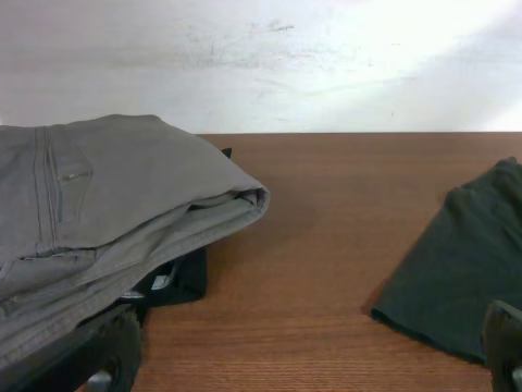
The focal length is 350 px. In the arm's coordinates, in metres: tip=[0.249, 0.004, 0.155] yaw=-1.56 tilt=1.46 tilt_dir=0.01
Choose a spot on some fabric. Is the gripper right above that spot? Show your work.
Fabric: at (101, 195)
Going straight down, the gripper lands: below the image
Gap right in the image ≈ -0.184 m
Gap up in the image ≈ 0.195 m
Image right, in the arm's axes = (cos(yaw), sin(yaw)) = (cos(-1.56), sin(-1.56)) = (0.011, -1.000)
Image up, in the arm's axes = (-sin(yaw), cos(yaw)) = (1.000, 0.011)
Move = gap right × image right + gap up × image up = -0.184 × (0.011, -1.000) + 0.195 × (1.000, 0.011) = (0.193, 0.186) m
New position = tip + move = (0.249, 0.004) + (0.193, 0.186) = (0.442, 0.190) m
Length of the move = √(0.193² + 0.186²) = 0.268 m
Lined up (within 0.02 m)? 0.268 ≥ 0.02, so no
